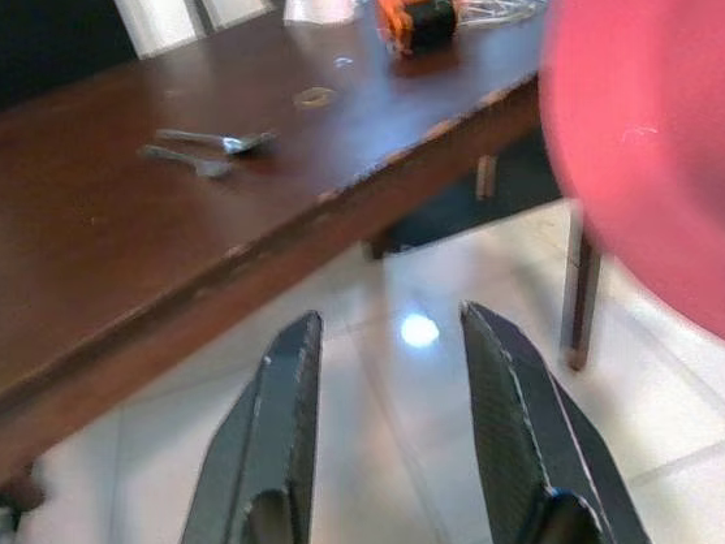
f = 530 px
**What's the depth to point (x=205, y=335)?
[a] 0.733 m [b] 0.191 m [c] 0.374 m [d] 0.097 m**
[c]

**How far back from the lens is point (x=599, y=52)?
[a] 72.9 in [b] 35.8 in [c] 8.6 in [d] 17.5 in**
[c]

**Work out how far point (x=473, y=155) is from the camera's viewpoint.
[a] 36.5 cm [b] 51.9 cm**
[b]

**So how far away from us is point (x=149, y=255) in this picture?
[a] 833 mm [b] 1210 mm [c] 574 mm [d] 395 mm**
[d]

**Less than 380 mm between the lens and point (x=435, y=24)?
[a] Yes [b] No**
[b]

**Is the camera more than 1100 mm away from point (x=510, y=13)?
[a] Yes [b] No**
[b]

